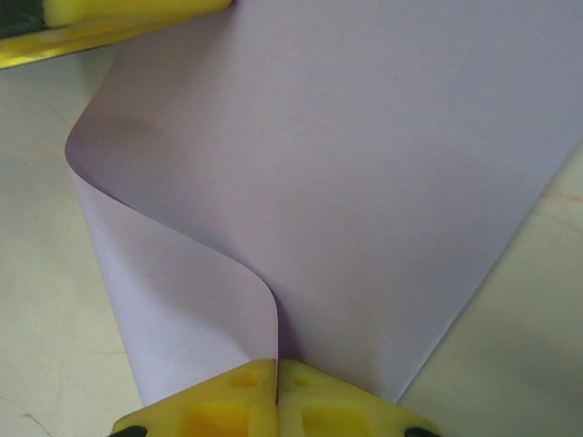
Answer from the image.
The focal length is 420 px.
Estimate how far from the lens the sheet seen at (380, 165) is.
8 cm.
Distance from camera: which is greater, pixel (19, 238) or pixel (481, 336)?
Pixel (19, 238).
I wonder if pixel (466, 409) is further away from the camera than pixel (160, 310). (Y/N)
N.
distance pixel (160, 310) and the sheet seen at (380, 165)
7 cm.
